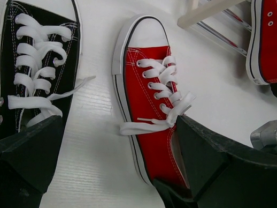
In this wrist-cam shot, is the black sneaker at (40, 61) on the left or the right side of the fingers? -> Left.
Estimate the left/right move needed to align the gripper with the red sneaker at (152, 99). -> Right 4 cm.
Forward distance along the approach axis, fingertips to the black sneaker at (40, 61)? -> 6 cm.
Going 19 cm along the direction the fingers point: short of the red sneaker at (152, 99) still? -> No.
